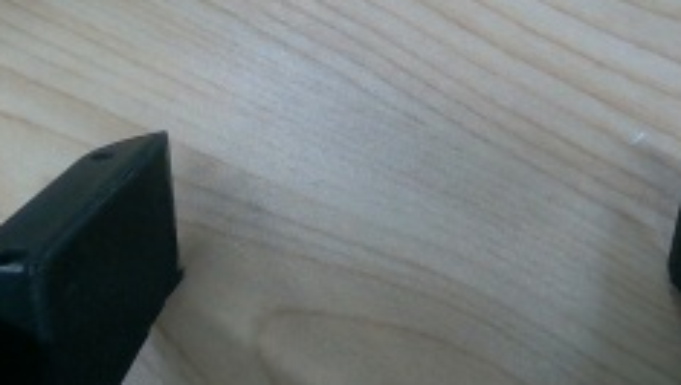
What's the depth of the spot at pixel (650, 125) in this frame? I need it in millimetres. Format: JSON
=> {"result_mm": 110}
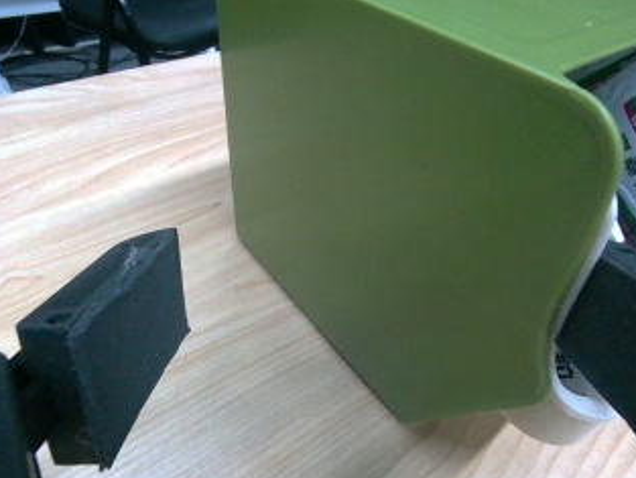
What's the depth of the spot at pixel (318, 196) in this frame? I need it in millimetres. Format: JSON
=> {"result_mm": 144}
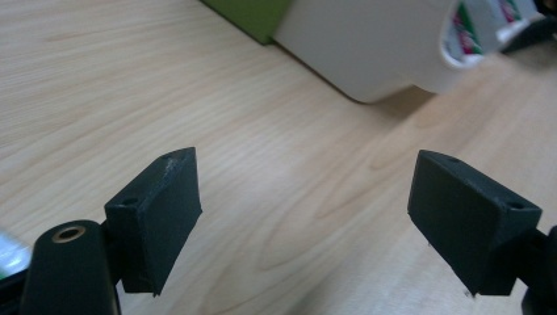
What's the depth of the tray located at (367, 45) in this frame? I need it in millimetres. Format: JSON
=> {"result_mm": 175}
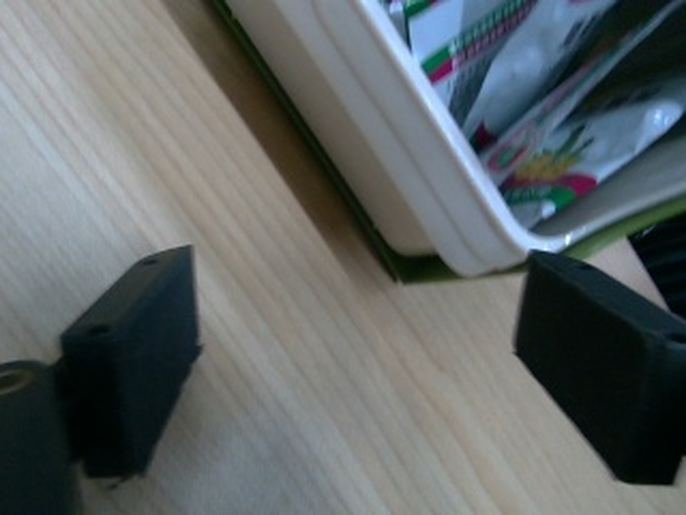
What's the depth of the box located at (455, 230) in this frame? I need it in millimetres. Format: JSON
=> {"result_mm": 114}
